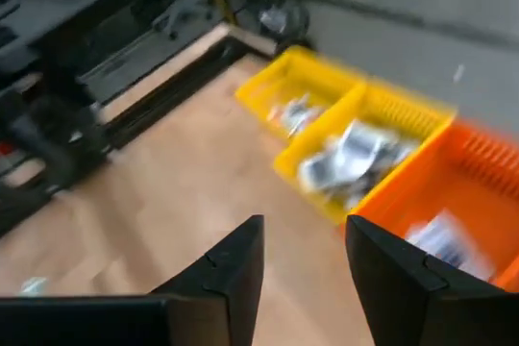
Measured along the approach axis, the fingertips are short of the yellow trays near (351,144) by 21.9 centimetres.
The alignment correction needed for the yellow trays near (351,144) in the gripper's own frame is 6.4 centimetres to the right and 3.1 centimetres down.
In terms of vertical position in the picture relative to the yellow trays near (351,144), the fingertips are further down.
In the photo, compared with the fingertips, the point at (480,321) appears lower.
